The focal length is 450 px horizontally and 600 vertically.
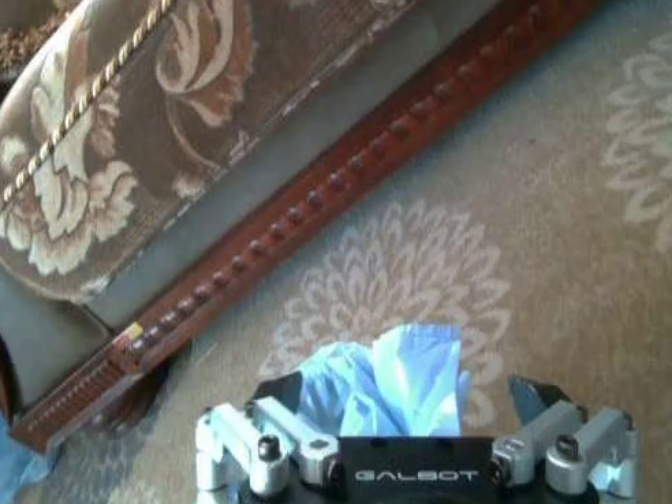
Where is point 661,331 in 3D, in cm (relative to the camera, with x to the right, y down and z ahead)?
(33.8, 6.2, 43.2)

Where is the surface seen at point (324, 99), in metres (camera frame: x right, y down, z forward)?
(-0.016, -0.169, 0.658)

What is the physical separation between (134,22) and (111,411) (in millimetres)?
636

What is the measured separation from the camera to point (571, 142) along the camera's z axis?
0.620 meters

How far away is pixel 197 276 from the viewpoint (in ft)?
2.550

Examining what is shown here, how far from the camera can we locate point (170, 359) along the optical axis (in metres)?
1.009

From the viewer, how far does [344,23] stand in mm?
526

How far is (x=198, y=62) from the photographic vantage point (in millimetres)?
544

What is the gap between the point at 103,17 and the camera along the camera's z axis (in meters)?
0.552

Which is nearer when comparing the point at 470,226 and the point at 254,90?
the point at 254,90

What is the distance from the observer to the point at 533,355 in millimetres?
507

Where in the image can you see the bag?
(396, 377)

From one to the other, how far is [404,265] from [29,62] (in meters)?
0.592

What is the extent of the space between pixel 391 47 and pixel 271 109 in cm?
19.3

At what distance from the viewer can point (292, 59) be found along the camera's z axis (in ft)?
1.779

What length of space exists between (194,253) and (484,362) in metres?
0.485

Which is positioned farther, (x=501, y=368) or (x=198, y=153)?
(x=198, y=153)

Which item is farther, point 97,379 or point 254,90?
point 97,379
